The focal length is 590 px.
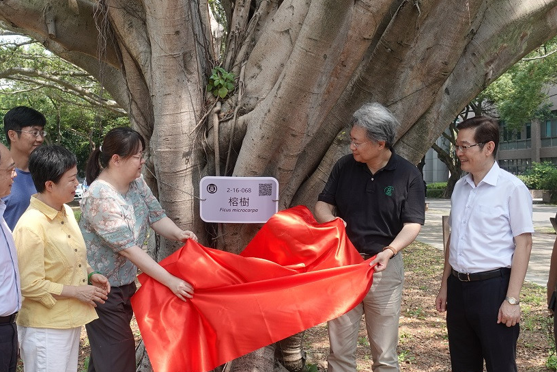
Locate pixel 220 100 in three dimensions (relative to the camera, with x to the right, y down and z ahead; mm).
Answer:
(-390, -579, 3920)

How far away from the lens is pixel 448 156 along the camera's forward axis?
29.0 metres

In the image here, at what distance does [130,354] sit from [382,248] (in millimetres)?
1489

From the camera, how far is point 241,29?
14.1ft

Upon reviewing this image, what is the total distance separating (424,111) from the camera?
3940 mm

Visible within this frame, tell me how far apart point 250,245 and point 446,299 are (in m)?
1.16

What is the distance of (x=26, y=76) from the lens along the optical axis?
13771mm

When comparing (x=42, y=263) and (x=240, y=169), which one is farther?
(x=240, y=169)

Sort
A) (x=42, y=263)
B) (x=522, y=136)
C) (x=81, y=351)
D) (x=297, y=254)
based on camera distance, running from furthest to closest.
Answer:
(x=522, y=136)
(x=81, y=351)
(x=297, y=254)
(x=42, y=263)

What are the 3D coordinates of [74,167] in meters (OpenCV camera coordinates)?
(-1.01, -0.09, 2.84)

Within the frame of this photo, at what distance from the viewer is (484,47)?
13.6ft

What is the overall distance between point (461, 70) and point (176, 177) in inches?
83.8

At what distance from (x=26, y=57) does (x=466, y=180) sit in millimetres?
11771

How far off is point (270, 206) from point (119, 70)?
2041 mm

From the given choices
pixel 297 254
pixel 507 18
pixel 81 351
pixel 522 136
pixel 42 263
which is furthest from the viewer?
pixel 522 136

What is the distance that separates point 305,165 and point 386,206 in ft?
2.40

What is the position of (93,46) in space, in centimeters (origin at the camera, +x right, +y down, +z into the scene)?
(-143, -108, 441)

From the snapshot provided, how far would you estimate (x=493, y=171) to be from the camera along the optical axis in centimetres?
323

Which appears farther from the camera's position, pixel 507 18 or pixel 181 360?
pixel 507 18

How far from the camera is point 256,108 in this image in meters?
3.60

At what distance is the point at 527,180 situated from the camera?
28.0m

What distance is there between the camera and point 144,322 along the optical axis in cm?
302

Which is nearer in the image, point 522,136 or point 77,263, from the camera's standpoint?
point 77,263
